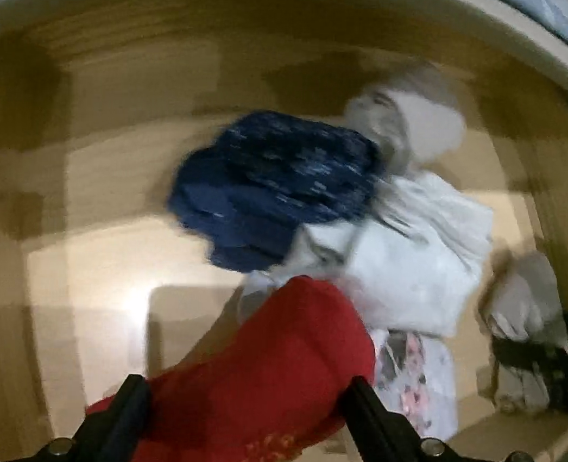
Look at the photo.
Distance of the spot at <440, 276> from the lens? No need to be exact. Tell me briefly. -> The camera is 0.14 m from the spot at <440, 276>.
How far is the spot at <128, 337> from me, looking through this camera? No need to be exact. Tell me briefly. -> Depth: 0.14 m.
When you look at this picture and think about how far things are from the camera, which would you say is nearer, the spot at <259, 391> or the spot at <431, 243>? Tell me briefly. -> The spot at <259, 391> is closer to the camera.
